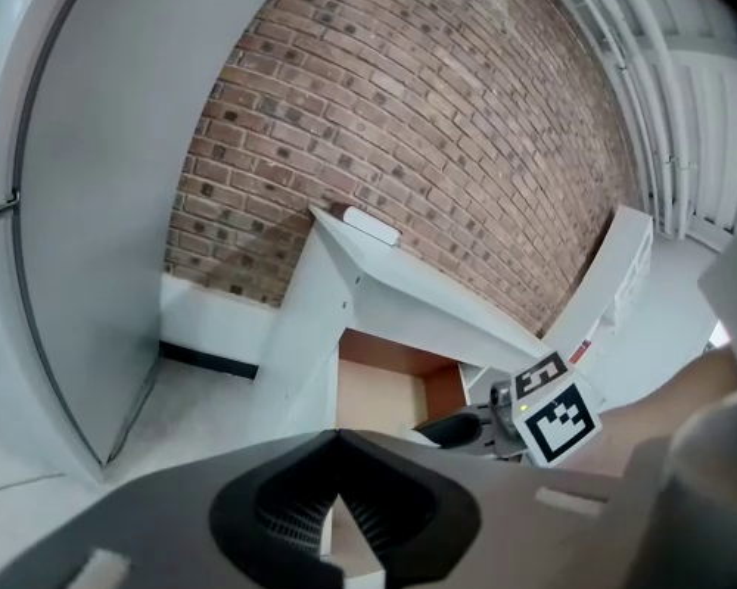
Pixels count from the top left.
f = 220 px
How far is pixel (516, 286) from me, looking through this camera, in m?
About 1.171 m
How far away does pixel (308, 354) sit from the point where this was shot, in m?
About 0.313 m
Estimate the camera's range to the brick wall located at (432, 142). Use m.
About 0.707 m
0.7 m: is the drawer located at (381, 385) farther than that from the camera? (yes/no)
No
Check: pixel (383, 178) nearer than 0.4 m to camera? (yes/no)
No
